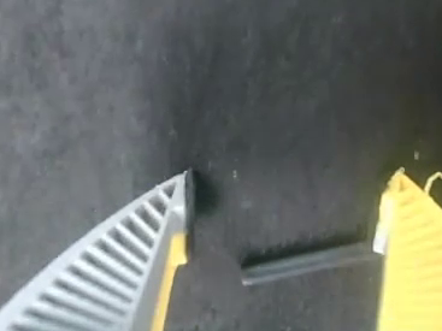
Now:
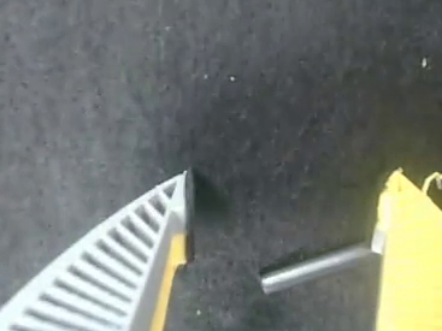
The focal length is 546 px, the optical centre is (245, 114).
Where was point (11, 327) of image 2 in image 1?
on the gripper
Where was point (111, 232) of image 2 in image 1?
on the gripper
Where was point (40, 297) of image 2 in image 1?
on the gripper
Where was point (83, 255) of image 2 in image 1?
on the gripper
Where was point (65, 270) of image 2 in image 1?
on the gripper
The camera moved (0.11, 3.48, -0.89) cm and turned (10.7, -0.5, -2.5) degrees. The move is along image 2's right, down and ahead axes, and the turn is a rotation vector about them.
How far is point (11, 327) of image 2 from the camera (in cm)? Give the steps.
In image 1: it moves with the camera, so can't triangulate
Estimated depth ~ 8.0 cm
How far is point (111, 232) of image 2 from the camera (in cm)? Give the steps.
In image 1: it moves with the camera, so can't triangulate
Estimated depth ~ 10.1 cm
